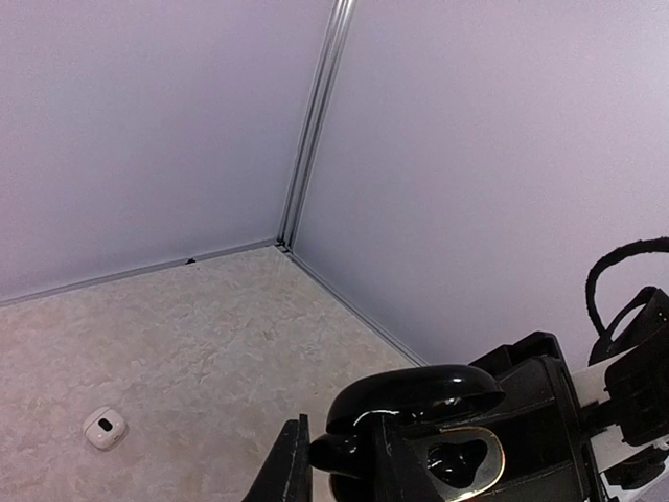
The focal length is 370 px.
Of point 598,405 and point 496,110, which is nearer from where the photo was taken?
point 598,405

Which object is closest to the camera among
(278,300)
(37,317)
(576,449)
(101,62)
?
(576,449)

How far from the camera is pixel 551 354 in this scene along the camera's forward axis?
15.0 cm

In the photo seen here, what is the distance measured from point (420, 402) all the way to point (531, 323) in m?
0.53

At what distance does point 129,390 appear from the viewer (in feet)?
1.37

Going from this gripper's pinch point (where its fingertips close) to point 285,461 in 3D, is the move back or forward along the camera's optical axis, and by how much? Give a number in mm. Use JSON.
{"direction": "back", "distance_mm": 23}

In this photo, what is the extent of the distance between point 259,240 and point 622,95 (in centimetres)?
77.9

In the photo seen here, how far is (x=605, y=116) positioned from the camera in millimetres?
393

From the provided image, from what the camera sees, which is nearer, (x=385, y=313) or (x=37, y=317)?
(x=37, y=317)

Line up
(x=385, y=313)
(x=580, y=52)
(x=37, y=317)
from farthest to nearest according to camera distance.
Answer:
(x=385, y=313)
(x=37, y=317)
(x=580, y=52)

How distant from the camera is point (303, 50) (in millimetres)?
663

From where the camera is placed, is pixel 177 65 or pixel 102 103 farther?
pixel 177 65

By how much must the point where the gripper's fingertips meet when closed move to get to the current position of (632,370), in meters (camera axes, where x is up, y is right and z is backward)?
(0.008, 0.104, -0.002)

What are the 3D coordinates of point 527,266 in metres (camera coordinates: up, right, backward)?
(-0.023, 0.298, -0.522)

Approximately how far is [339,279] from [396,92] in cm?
41.3

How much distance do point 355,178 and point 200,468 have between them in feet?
1.90

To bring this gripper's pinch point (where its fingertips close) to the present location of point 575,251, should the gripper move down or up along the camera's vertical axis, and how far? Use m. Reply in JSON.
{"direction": "up", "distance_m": 0.051}

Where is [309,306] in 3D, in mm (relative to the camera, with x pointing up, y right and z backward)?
(-103, -48, -682)

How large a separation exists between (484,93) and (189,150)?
0.51 metres

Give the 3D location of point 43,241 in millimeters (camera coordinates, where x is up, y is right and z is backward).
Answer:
(18, -492, -487)

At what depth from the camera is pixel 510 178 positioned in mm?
517

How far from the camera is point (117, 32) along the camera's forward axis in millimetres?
414

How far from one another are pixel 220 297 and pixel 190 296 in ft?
0.17

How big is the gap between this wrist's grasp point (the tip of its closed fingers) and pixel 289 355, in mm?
489

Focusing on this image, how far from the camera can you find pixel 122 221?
0.59 metres

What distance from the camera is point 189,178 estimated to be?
646 millimetres

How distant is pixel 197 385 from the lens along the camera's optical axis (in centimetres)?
46.4
